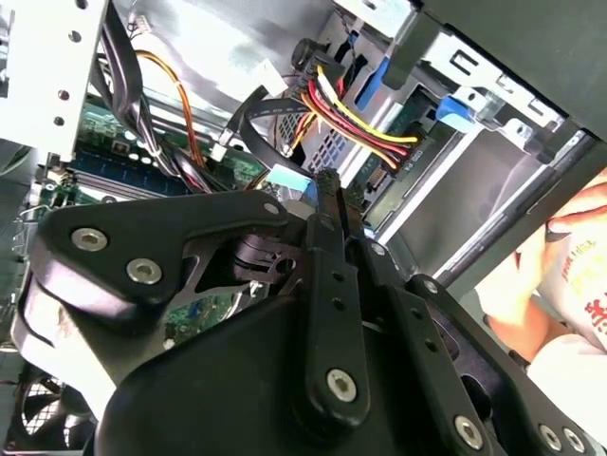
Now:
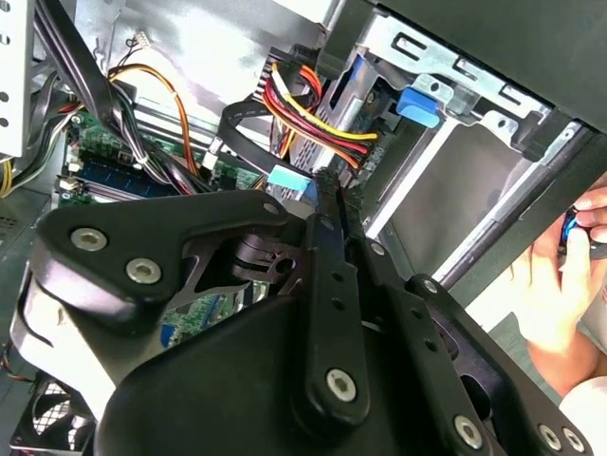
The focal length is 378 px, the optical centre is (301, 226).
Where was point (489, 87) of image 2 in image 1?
[522, 100]
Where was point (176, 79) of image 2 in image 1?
[176, 66]
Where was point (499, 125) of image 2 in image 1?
[517, 131]
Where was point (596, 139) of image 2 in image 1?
[597, 145]
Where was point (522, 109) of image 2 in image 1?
[543, 119]
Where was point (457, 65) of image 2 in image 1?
[499, 80]
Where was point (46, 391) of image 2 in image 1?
[30, 393]
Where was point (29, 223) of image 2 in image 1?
[12, 217]
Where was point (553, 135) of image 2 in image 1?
[563, 141]
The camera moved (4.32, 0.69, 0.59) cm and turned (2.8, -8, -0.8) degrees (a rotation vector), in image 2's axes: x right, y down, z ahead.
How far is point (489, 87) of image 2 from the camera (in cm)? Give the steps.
In image 1: (522, 100)
Lens distortion: small
With the camera's turn undone = (522, 100) rotated by (-2.8, 8, 0.8) degrees = (597, 113)
Disparity in x = 597 - 489 = 108 px
Pixels from centre = 597 - 301 = 296 px
Depth = (focal length * move right - pixels from centre * move ahead) / disparity = (378 * 4.32 - 296 * 0.59) / 108 = (1632.96 - 174.64) / 108 = 1458.32 / 108 = 13.5 cm
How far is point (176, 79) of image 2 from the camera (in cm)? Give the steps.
In image 1: (176, 66)
Lens distortion: small
With the camera's turn undone = (176, 66) rotated by (-2.8, 8, 0.8) degrees = (236, 91)
Disparity in x = 236 - 176 = 60 px
Pixels from centre = 236 - 301 = -65 px
Depth = (focal length * move right - pixels from centre * move ahead) / disparity = (378 * 4.32 - (-65) * 0.59) / 60 = (1632.96 - (-38.35)) / 60 = 1671.31 / 60 = 27.9 cm
